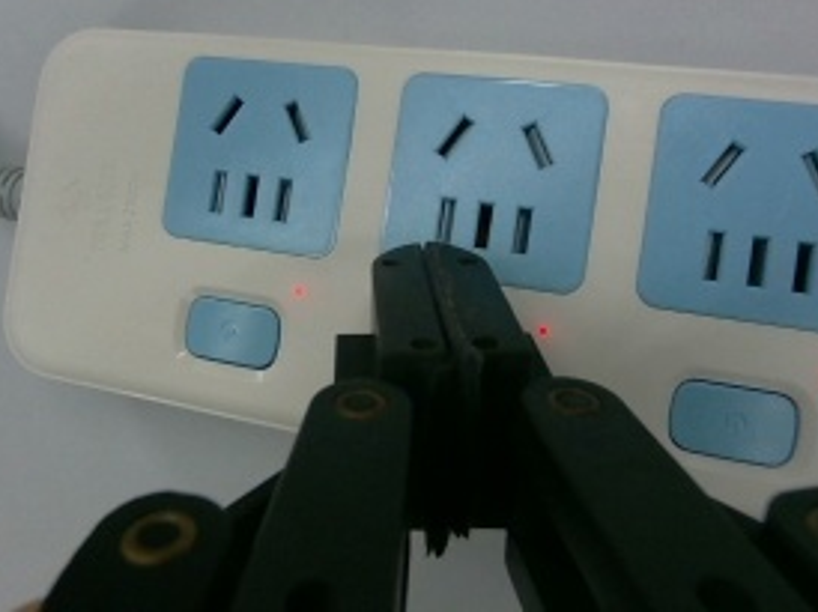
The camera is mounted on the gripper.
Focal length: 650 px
What's the minimum gripper opening that fits around the blue button at 735,425?
Answer:
11 millimeters
Depth of the power strip from the viewer?
Answer:
99 millimeters
Where along the depth axis is the blue button at 735,425, counting from the camera?
Answer:
98 millimeters
